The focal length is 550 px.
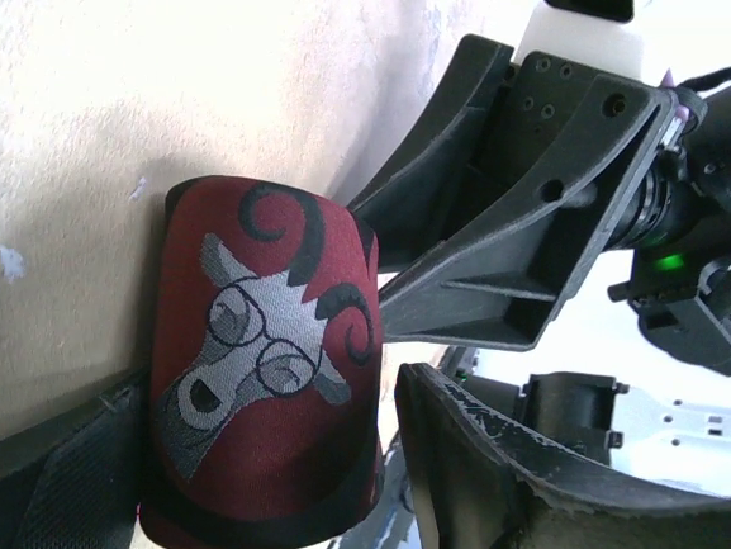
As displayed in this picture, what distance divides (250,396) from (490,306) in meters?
0.122

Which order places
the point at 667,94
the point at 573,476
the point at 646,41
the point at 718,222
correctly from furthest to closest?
1. the point at 718,222
2. the point at 646,41
3. the point at 667,94
4. the point at 573,476

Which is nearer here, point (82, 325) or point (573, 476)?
point (573, 476)

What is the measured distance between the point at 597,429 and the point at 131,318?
41.5 cm

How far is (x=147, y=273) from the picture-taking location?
0.448 feet

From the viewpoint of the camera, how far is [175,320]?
0.406ft

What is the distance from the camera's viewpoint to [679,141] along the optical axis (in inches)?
9.87

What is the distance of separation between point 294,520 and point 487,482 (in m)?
0.057

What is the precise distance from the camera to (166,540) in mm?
120

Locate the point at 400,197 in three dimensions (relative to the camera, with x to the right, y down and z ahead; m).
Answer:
(0.013, -0.030, 0.218)

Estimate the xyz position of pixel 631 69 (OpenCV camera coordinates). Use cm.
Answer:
(9.6, -7.5, 20.8)

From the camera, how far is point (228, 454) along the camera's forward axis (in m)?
0.121

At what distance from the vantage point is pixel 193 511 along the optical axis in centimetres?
11.9

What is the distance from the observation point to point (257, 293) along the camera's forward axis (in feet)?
0.421

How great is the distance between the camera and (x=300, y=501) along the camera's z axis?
127 millimetres

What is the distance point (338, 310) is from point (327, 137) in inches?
4.01

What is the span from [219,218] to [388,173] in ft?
0.332

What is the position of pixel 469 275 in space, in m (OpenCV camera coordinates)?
(0.036, 0.001, 0.199)

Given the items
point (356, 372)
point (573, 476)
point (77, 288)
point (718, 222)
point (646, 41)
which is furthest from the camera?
point (718, 222)

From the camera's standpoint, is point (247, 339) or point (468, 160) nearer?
point (247, 339)

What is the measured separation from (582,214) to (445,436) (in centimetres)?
11.8

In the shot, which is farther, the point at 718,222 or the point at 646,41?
the point at 718,222

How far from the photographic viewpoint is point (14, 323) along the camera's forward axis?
0.103 metres
